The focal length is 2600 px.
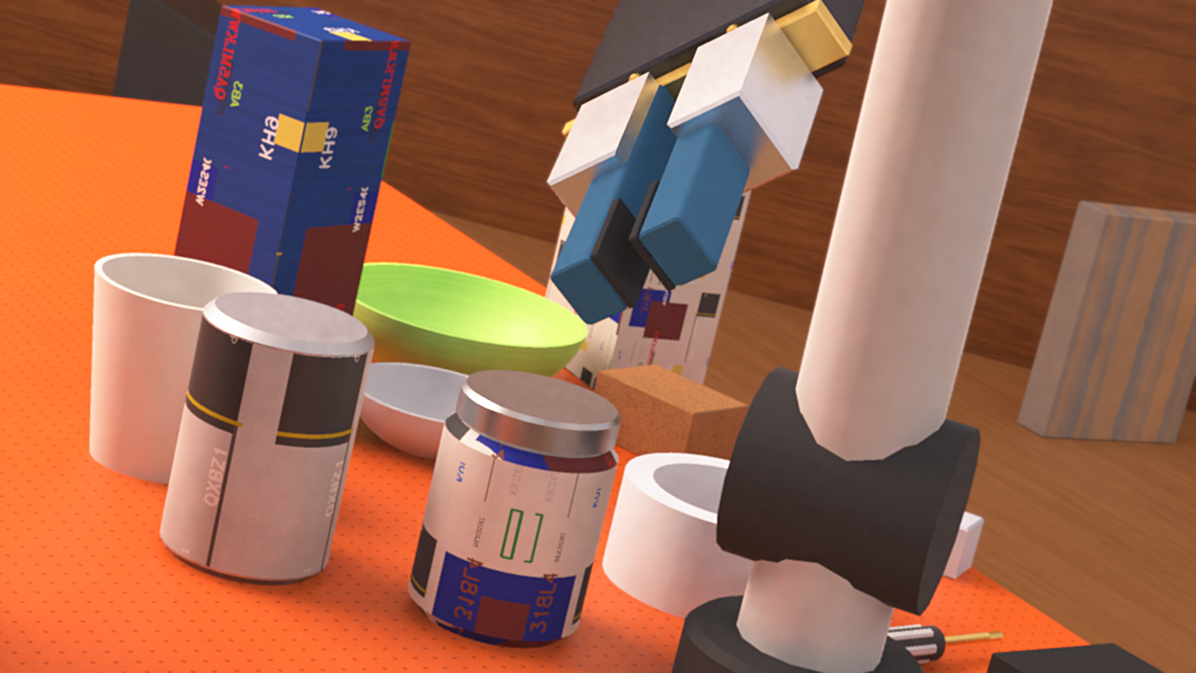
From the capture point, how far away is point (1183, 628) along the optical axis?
3484 mm

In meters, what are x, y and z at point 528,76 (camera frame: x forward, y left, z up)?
(4.784, 0.128, 0.479)

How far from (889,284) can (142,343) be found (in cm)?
35.9

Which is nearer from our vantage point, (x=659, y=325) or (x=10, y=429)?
(x=10, y=429)

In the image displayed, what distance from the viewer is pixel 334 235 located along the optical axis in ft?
4.321

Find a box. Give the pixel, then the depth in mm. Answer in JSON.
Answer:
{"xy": [670, 413], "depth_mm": 1392}

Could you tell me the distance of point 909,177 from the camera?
0.994m

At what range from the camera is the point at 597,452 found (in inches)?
42.84

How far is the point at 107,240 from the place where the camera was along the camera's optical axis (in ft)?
5.207

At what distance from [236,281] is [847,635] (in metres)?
0.361

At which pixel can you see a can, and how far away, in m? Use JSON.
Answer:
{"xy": [265, 437], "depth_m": 1.082}

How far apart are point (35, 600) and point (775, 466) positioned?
0.983ft

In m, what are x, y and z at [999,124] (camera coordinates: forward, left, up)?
(0.990, -0.153, 0.081)

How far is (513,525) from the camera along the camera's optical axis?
3.543 ft

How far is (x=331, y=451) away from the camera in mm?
1098

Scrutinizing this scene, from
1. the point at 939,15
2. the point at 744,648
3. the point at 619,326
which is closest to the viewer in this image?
the point at 939,15

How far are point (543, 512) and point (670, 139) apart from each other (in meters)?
0.386

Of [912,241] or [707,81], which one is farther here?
[912,241]

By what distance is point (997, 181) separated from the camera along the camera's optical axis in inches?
39.55
